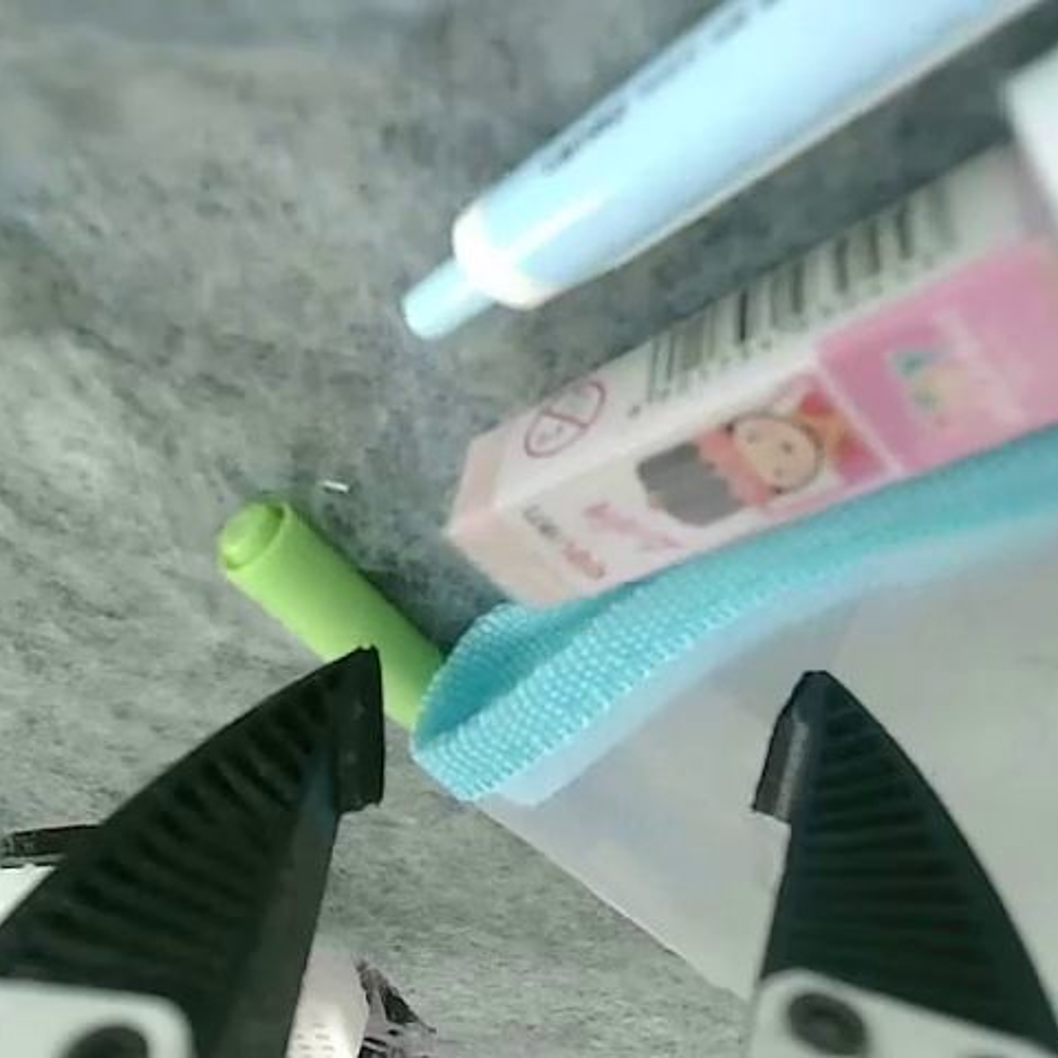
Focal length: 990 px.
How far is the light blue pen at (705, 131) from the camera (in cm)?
7.6
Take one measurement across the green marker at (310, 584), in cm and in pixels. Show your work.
Physical span ~ 3.5 cm
Opposite edges: (230, 516), (429, 686)
Span in the image = sqrt((429 - 230)**2 + (686 - 516)**2) = 262 px
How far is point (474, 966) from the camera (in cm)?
23.6
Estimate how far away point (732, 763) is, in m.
0.145
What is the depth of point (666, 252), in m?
0.086
